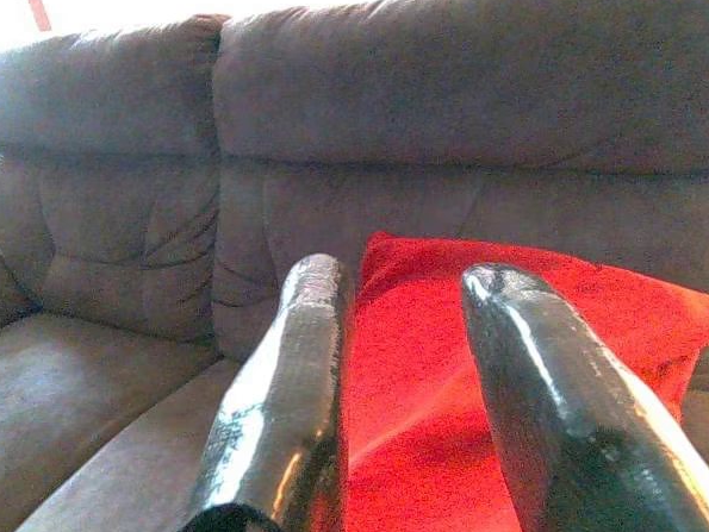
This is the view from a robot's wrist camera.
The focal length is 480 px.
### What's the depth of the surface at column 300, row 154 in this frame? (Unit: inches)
Somewhere near 25.7in.

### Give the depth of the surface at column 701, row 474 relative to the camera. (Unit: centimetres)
It's 5.7cm away.

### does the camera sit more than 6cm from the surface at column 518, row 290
Yes.

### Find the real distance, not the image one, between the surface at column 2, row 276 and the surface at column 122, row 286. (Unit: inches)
11.5in or so.

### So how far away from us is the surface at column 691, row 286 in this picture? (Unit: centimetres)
Maybe 47.5cm.

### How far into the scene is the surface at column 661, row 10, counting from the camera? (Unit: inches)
Its depth is about 17.3in.

